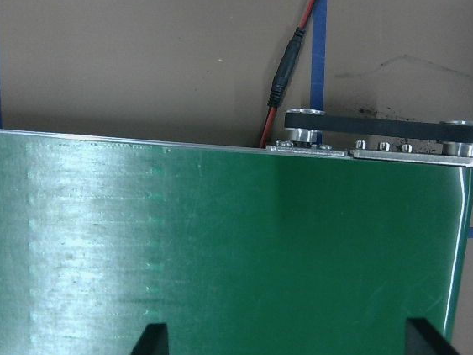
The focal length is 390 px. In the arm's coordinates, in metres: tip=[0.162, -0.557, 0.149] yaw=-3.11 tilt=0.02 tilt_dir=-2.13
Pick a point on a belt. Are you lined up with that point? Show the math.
Belt: pixel (235, 260)
Going straight down, the gripper lands at: (273, 269)
Error right in the image ~ -0.024 m
Error up in the image ~ 0.006 m
Image right, in the arm's axes = (cos(yaw), sin(yaw)) = (cos(-3.11), sin(-3.11)) = (-1.000, -0.032)
Image up, in the arm's axes = (-sin(yaw), cos(yaw)) = (0.032, -1.000)
Move = error right * image right + error up * image up = -0.024 * (-1.000, -0.032) + 0.006 * (0.032, -1.000) = (0.024, -0.005) m
Target = tip + move = (0.162, -0.557) + (0.024, -0.005) = (0.186, -0.562) m
Distance to move = sqrt(0.024**2 + (-0.005)**2) = 0.025 m
Lined up (within 0.02 m)? 0.025 >= 0.02, so no
